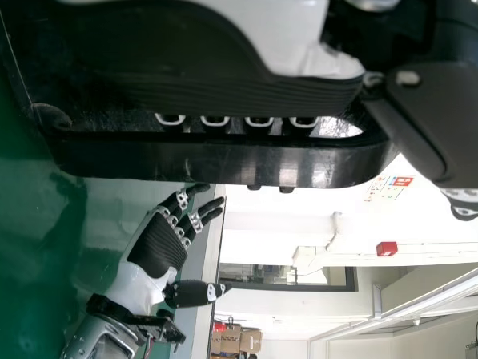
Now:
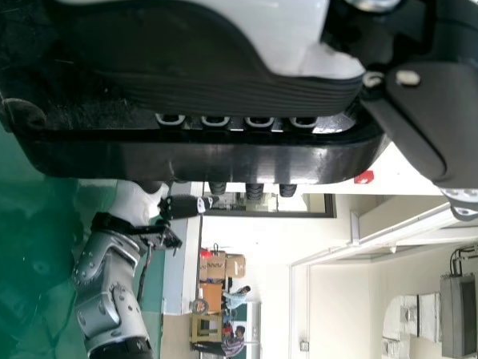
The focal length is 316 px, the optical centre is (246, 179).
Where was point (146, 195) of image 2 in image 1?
[150, 280]
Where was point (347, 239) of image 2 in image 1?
[369, 313]
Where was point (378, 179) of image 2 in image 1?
[401, 252]
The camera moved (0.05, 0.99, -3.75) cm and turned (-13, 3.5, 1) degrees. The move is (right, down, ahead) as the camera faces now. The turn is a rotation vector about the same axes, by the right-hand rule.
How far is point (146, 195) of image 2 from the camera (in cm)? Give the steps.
In image 1: (150, 280)
Lens distortion: too large to triangulate
Depth by eye ≈ 30.9 cm
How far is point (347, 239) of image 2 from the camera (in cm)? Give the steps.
In image 1: (369, 313)
Lens distortion: too large to triangulate
Depth by eye ≈ 312.7 cm
